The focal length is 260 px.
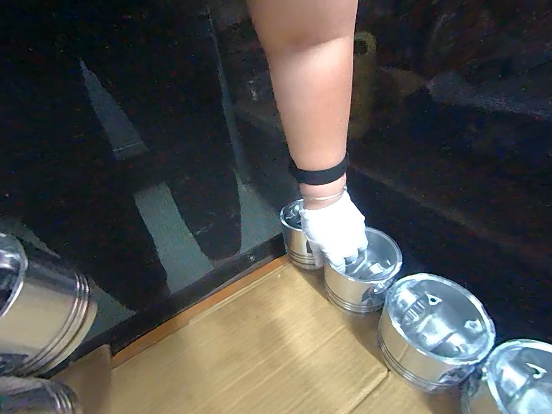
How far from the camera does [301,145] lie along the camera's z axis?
30.8 cm

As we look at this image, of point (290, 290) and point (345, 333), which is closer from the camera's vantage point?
point (345, 333)

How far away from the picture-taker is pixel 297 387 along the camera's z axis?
35.5 cm

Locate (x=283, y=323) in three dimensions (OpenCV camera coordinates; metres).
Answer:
(0.013, 0.194, 0.426)

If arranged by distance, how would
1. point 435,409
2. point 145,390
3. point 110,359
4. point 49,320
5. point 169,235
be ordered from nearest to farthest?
point 49,320 < point 435,409 < point 145,390 < point 110,359 < point 169,235

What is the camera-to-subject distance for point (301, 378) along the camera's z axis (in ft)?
1.19

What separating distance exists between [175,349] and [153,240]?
22.1 cm

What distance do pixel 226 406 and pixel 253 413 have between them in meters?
0.04

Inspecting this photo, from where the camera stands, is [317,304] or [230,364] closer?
[230,364]

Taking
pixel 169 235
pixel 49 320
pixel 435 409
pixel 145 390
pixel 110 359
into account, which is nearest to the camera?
pixel 49 320

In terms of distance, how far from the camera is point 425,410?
0.32 m

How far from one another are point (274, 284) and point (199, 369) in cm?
18.0

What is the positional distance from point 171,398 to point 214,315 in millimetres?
128

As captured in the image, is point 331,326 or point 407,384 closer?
point 407,384

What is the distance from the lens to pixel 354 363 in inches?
14.59

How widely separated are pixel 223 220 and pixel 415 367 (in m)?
0.44

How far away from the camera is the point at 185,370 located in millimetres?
384

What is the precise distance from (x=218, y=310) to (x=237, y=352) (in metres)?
0.09

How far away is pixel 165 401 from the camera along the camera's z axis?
1.176ft

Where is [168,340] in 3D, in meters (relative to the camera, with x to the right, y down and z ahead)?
(-0.177, 0.218, 0.422)

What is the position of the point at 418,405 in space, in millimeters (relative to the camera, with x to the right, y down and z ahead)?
(180, 252, 326)

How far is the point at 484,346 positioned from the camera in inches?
10.98

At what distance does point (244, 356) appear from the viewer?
39.4 cm
